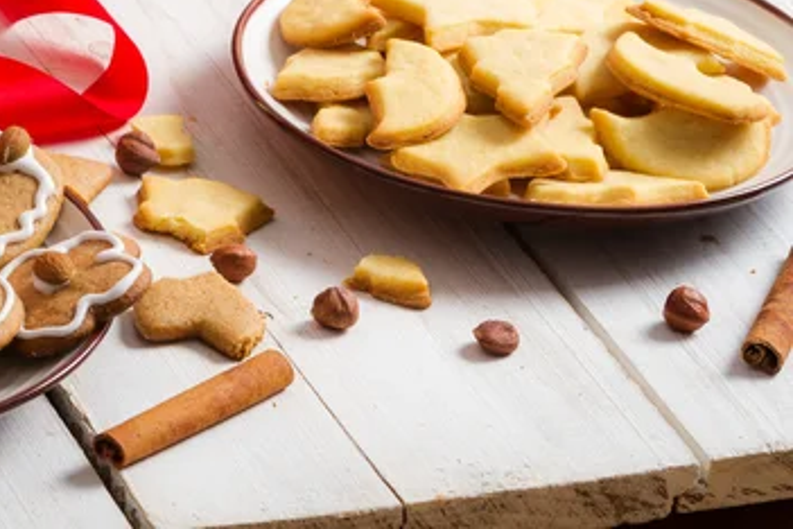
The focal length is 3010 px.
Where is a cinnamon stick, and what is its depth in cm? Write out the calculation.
Position in the image: (195, 410)
Endpoints: (98, 455), (290, 365)
Span in the image = sqrt((290 - 98)^2 + (455 - 365)^2) = 212 px
Physical span ≈ 7.9 cm
Distance = focal length * physical span / span in the image = 3010 * 7.9 / 212 = 112.2 cm
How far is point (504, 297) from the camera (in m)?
1.206
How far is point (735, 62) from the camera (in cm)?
129.2
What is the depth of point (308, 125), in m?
1.265
